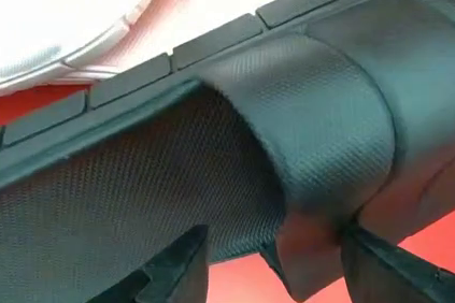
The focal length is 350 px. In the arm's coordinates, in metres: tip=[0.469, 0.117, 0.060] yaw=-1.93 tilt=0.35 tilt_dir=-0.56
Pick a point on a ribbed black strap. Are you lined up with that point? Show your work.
Ribbed black strap: at (347, 118)
Spot straight below the gripper: (274, 236)
Gap right in the image: about 0.013 m
Gap up in the image: about 0.033 m
Image right, in the arm's axes = (cos(yaw), sin(yaw)) = (cos(-1.93), sin(-1.93)) = (-0.352, -0.936)
Image up, in the arm's axes = (-sin(yaw), cos(yaw)) = (0.936, -0.352)
Move = gap right * image right + gap up * image up = 0.013 * (-0.352, -0.936) + 0.033 * (0.936, -0.352) = (0.026, -0.024) m
Goal = tip + move = (0.469, 0.117) + (0.026, -0.024) = (0.495, 0.093) m
Length of the move = sqrt(0.026^2 + (-0.024)^2) = 0.035 m
Lined up (within 0.02 m)? 0.035 >= 0.02, so no
